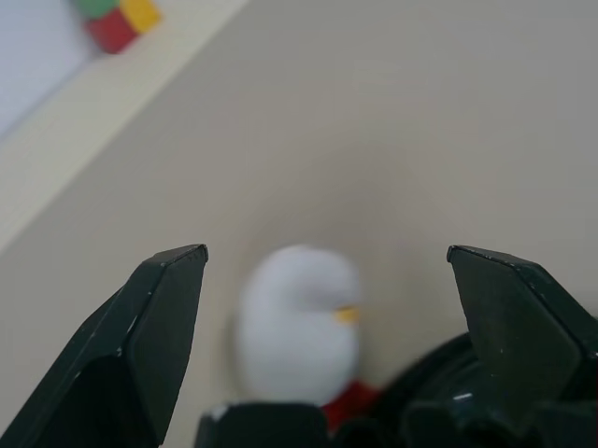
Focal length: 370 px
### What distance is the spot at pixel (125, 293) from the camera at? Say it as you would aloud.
seven centimetres

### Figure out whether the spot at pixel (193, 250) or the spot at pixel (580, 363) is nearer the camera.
the spot at pixel (580, 363)

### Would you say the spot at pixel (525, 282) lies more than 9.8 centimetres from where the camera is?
no

